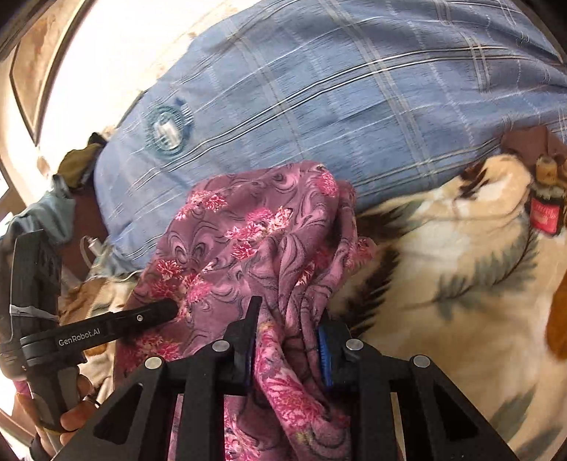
[request] Depth reading at the spot at pixel [434, 75]? I need it in centimeters. Number only.
[reply] 19.0
[request] Depth reading at the spot at pixel [156, 183]? I need it in centimeters. Number only.
[reply] 42.6
[request] Depth reading at the spot at pixel [356, 103]? I need it in centimeters. Number only.
[reply] 24.9
[request] Depth reading at the spot at pixel [406, 326]? I need it in centimeters. Number only.
[reply] 17.5
[request] Depth reading at the spot at pixel [423, 337]? I need it in centimeters. Number only.
[reply] 15.7
[request] Depth reading at the spot at pixel [214, 175]? I need it in centimeters. Number only.
[reply] 36.7
[request] Under 16 cm from the camera, the spot at pixel [183, 122]?
[reply] No.
